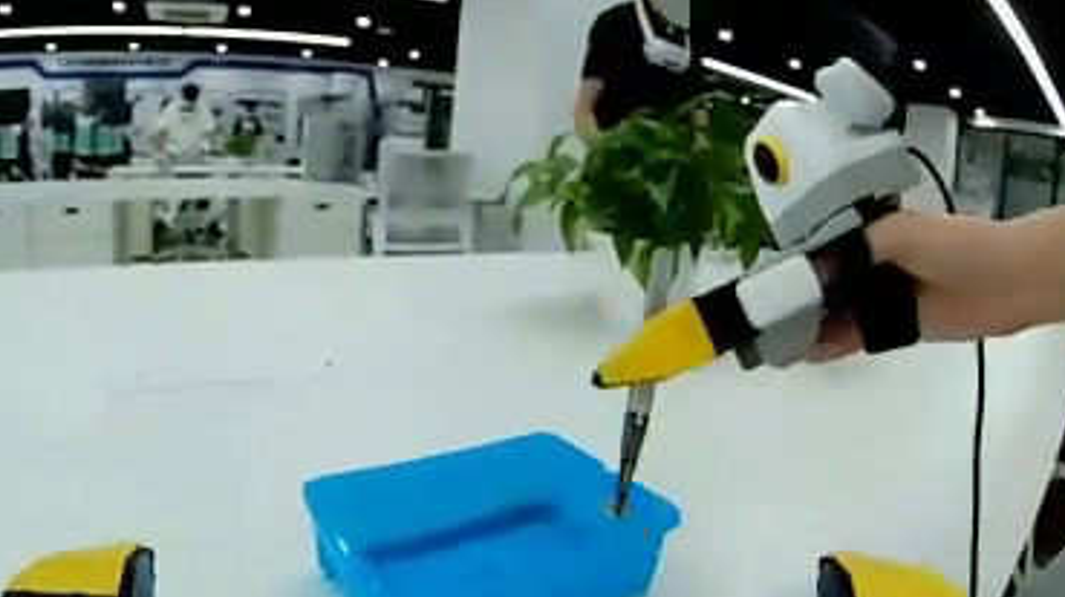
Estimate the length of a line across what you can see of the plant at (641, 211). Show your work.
Real size ≈ 19.6 cm
Edges: (624, 121), (651, 263)
Size in the image = √((651 - 624)² + (263 - 121)²) = 145 px
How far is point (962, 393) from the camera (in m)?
0.599
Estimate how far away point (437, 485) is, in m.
0.337
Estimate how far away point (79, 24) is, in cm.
450.2
